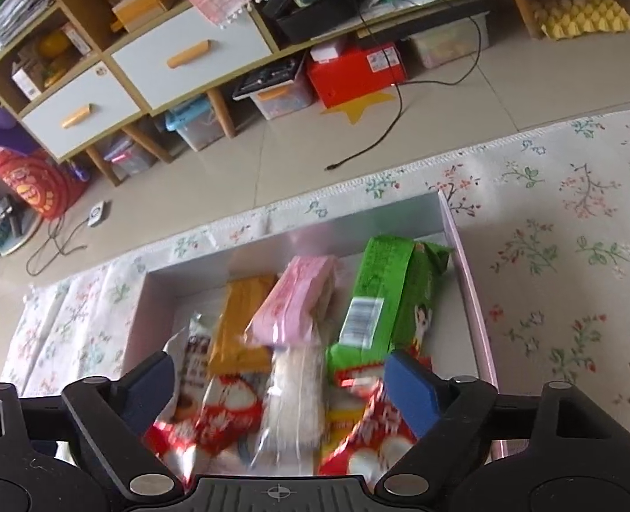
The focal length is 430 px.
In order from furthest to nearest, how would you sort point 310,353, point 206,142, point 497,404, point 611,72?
point 206,142, point 611,72, point 310,353, point 497,404

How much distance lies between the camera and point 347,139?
95.7 cm

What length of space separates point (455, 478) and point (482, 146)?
1.117 ft

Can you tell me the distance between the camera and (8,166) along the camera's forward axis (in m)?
1.189

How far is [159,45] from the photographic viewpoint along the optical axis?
895mm

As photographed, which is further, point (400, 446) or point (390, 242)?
point (390, 242)

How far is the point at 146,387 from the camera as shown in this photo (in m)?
0.107

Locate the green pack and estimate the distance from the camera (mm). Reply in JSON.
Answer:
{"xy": [385, 300], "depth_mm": 249}

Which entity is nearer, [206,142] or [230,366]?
[230,366]

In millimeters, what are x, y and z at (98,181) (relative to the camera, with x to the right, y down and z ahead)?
(-752, -263, 1366)

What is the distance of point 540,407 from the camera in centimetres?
7.8

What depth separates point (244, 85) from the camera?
102.9cm

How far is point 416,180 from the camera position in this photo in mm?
359

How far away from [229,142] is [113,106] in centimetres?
33.9

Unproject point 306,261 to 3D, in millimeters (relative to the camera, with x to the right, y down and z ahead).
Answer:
(-6, 4, 308)

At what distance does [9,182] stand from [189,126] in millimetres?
735

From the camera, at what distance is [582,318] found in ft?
0.770

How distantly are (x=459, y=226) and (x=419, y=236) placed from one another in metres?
0.033
